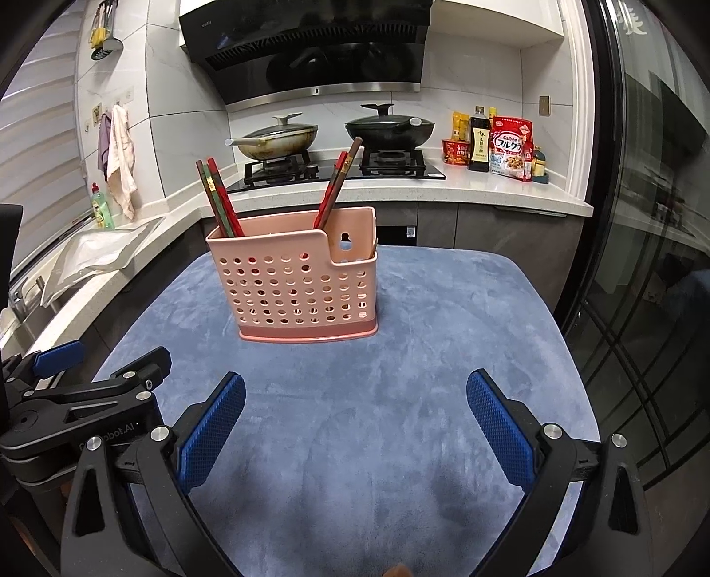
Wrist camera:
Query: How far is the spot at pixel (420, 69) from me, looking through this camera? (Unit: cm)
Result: 81.6 cm.
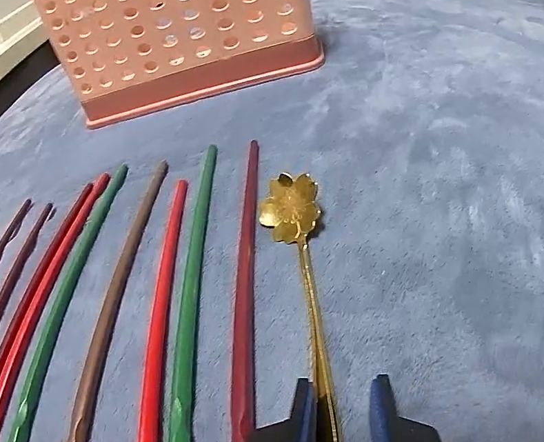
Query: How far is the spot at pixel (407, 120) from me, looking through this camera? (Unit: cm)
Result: 21.1 cm.
